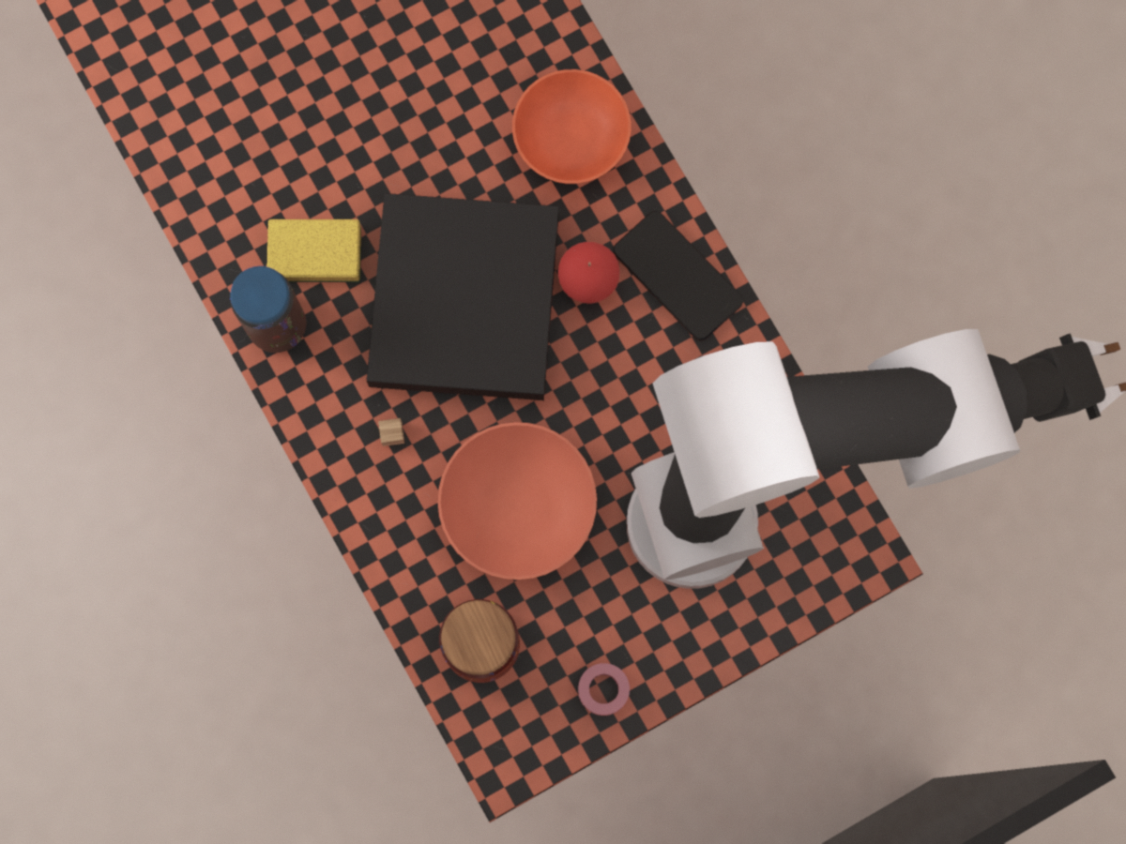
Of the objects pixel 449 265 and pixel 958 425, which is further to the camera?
pixel 449 265

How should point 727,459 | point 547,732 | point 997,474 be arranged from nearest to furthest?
point 727,459 < point 547,732 < point 997,474

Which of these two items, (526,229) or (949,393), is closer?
(949,393)

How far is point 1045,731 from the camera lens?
3071 millimetres

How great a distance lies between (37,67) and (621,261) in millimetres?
1223

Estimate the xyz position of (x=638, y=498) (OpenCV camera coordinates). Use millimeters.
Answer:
(81, 82, 2353)

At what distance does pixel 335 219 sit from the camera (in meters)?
2.418

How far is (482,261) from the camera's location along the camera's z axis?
2.398m

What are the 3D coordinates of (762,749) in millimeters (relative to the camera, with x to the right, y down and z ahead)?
(280, 460, 3065)

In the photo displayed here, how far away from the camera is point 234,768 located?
10.037 ft

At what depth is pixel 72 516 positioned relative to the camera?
10.244 ft

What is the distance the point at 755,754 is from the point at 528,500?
2.750 feet

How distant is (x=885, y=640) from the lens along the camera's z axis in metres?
3.093

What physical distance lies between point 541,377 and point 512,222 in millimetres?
177

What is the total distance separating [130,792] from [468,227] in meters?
1.098

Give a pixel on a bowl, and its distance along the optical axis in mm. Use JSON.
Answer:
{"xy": [517, 501], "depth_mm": 2384}

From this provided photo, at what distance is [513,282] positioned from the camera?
2.394 meters

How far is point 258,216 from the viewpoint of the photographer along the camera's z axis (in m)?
2.445
